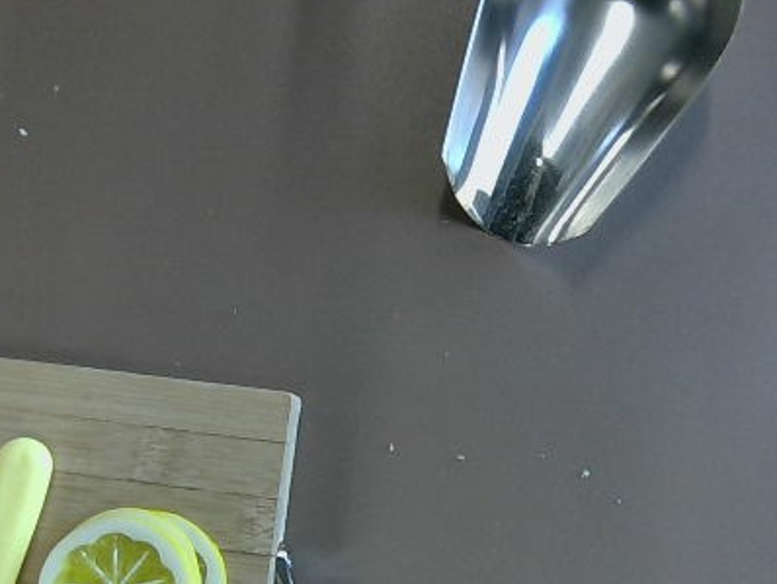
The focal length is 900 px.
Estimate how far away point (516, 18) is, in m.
0.353
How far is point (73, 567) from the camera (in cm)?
34.0
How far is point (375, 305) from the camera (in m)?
0.377
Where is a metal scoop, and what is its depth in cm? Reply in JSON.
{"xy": [598, 40], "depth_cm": 35.9}
